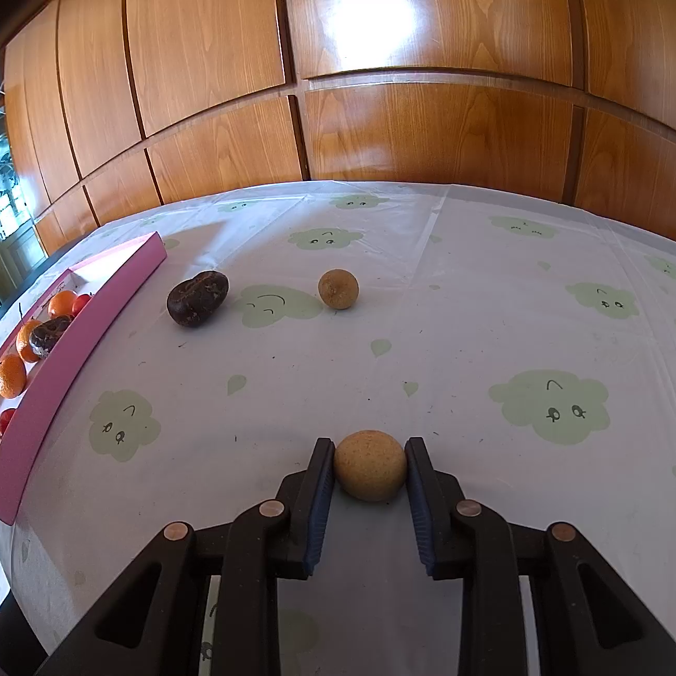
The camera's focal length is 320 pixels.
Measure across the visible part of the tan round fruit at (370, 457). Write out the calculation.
Physical span ~ 2.5 cm
Edge pixels: (370, 430), (370, 501)
Apparent span = 501 - 430 = 71 px
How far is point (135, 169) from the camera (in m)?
0.47
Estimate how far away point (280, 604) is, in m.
0.08
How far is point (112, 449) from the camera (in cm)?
12.4
